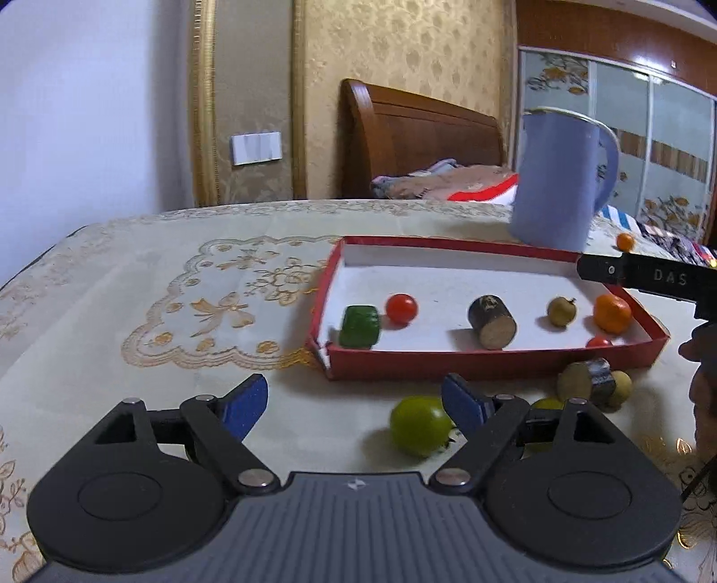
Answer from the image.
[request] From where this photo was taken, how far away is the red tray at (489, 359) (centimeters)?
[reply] 21.0 cm
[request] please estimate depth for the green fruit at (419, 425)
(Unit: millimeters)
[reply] 170 mm
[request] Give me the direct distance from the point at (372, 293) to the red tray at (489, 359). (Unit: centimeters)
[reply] 14.9 cm
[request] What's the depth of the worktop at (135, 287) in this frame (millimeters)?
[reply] 338 mm
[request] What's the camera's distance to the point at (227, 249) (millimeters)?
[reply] 435 mm
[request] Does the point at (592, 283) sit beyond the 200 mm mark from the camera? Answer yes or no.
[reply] yes
